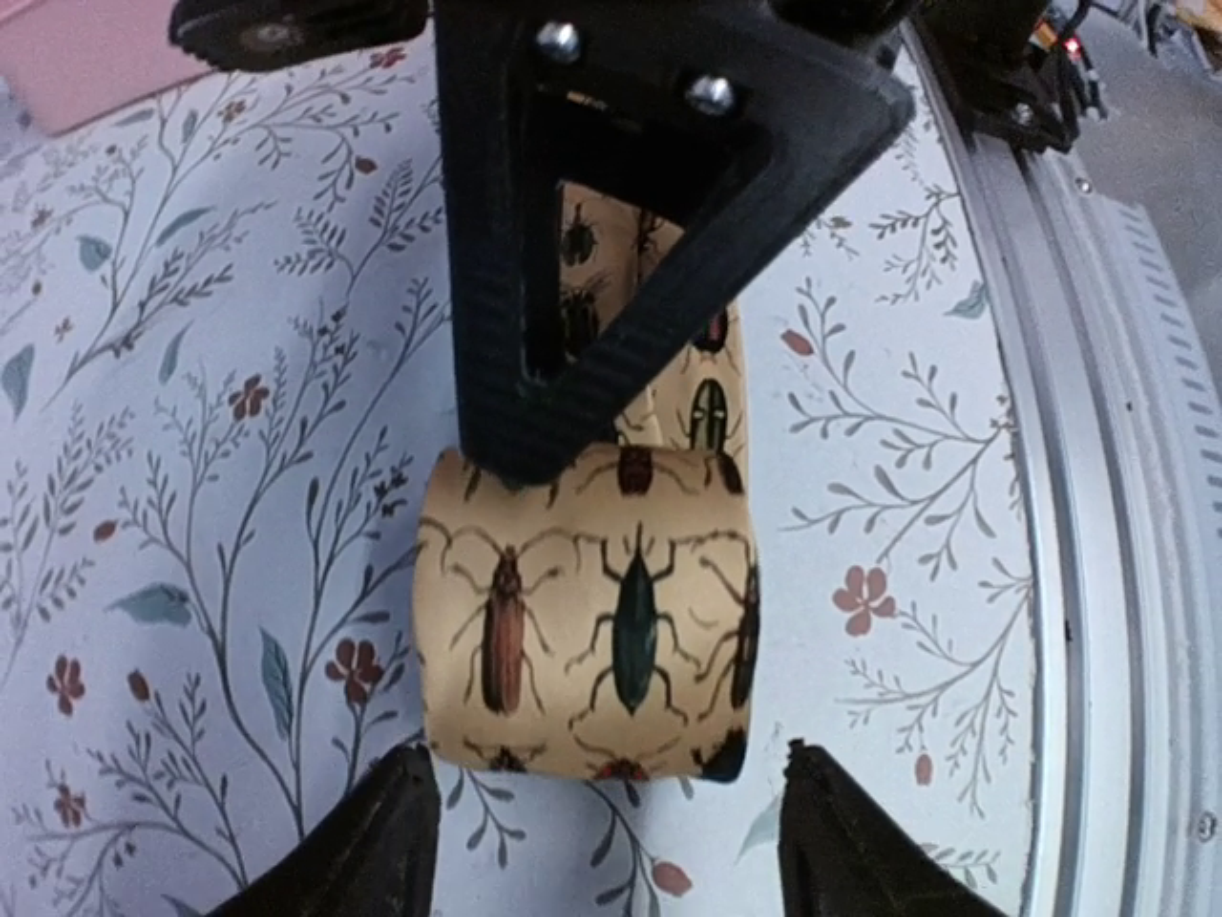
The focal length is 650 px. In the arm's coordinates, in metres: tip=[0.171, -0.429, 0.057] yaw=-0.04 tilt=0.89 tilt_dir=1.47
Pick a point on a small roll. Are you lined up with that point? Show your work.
Small roll: at (587, 606)
Going straight down, the gripper lands at: (604, 776)
Gap right in the picture ≈ -0.003 m
Gap up in the picture ≈ 0.028 m
Picture right, in the arm's axes = (cos(yaw), sin(yaw)) = (cos(-0.04), sin(-0.04)) = (0.999, -0.040)
Picture up, in the arm's axes = (-sin(yaw), cos(yaw)) = (0.040, 0.999)
Move = gap right × picture right + gap up × picture up = -0.003 × (0.999, -0.040) + 0.028 × (0.040, 0.999) = (-0.002, 0.028) m
Goal = tip + move = (0.171, -0.429) + (-0.002, 0.028) = (0.169, -0.401) m
Length of the move = √((-0.002)² + 0.028²) = 0.028 m
Lined up (within 0.02 m)? 0.028 ≥ 0.02, so no
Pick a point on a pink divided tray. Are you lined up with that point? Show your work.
Pink divided tray: at (128, 58)
Going straight down, the gripper lands at: (604, 776)
Gap right in the picture ≈ -0.227 m
Gap up in the picture ≈ 0.271 m
Picture right, in the arm's axes = (cos(yaw), sin(yaw)) = (cos(-0.04), sin(-0.04)) = (0.999, -0.040)
Picture up, in the arm's axes = (-sin(yaw), cos(yaw)) = (0.040, 0.999)
Move = gap right × picture right + gap up × picture up = -0.227 × (0.999, -0.040) + 0.271 × (0.040, 0.999) = (-0.216, 0.280) m
Goal = tip + move = (0.171, -0.429) + (-0.216, 0.280) = (-0.045, -0.149) m
Length of the move = √((-0.216)² + 0.280²) = 0.354 m
Lined up (within 0.02 m)? 0.354 ≥ 0.02, so no
